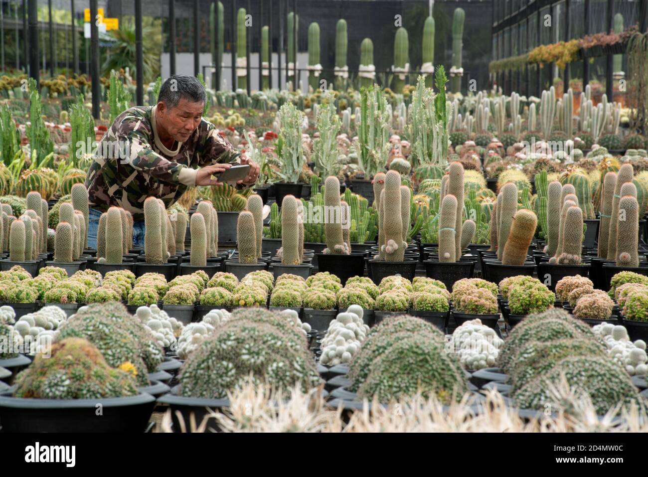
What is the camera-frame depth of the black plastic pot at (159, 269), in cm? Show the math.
Opposite edges: (134, 270), (176, 272)
Actual span across the line of sight ≈ 29.1 cm
Span in the image = √((176 − 134)² + (272 − 270)²) = 42 px
Focal length ≈ 830 px
Depth = focal length × actual span ÷ span in the image = 830 × 29.1 ÷ 42 = 575.1 cm
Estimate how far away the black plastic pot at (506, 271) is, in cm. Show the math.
Opposite edges: (483, 271), (534, 274)
Actual span across the line of sight ≈ 36.0 cm
Span in the image = √((534 − 483)² + (274 − 271)²) = 51 px
Depth = focal length × actual span ÷ span in the image = 830 × 36.0 ÷ 51 = 585.9 cm
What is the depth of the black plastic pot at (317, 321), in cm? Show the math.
Opposite edges: (302, 315), (335, 317)
Actual span across the line of sight ≈ 18.8 cm
Span in the image = √((335 − 302)² + (317 − 315)²) = 33 px
Depth = focal length × actual span ÷ span in the image = 830 × 18.8 ÷ 33 = 472.8 cm
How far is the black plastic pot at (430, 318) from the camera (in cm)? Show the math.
Opposite edges: (408, 310), (446, 329)
Actual span across the line of sight ≈ 24.1 cm
Span in the image = √((446 − 408)² + (329 − 310)²) = 42 px
Depth = focal length × actual span ÷ span in the image = 830 × 24.1 ÷ 42 = 476.3 cm
